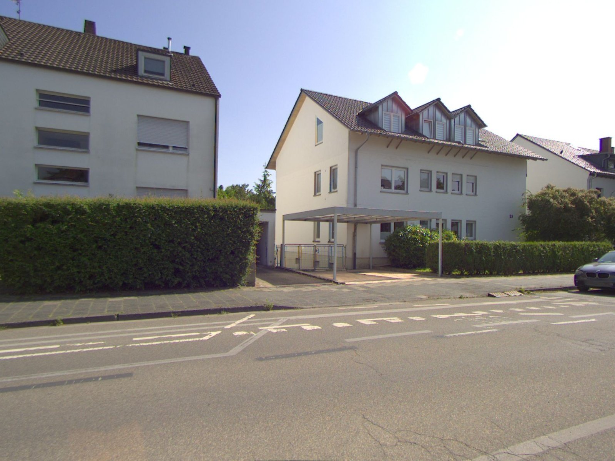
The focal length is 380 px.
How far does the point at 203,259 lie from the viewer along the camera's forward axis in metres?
10.5

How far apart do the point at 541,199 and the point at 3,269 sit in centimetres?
2696

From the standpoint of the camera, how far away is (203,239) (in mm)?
10492

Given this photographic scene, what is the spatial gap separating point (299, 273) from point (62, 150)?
33.6 feet

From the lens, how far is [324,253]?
72.4 ft

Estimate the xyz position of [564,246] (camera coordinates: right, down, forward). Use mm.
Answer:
(12598, 774, 18903)

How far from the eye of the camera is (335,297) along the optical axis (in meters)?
9.70

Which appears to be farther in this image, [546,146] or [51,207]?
[546,146]

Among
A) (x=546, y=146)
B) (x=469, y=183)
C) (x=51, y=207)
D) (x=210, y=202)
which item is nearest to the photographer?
(x=51, y=207)

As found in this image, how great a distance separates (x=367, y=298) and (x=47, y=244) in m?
7.84

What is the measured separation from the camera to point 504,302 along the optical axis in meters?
9.29

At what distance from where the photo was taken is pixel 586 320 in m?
7.21

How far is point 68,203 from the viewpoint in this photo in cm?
893

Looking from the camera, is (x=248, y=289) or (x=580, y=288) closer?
(x=248, y=289)

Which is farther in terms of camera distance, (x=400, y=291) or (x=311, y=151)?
(x=311, y=151)

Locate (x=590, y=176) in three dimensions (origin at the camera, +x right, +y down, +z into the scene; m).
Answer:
(21.71, -4.00, 29.56)

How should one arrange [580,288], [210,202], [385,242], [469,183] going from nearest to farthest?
[210,202] < [580,288] < [385,242] < [469,183]

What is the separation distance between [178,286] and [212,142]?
29.0 ft

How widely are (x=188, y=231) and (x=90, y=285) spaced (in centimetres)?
267

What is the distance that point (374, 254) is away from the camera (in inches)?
827

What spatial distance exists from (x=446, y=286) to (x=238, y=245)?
6.65m

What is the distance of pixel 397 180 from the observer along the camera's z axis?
2349 centimetres

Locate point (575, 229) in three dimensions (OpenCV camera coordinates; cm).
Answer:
(1635, -3, 2349)
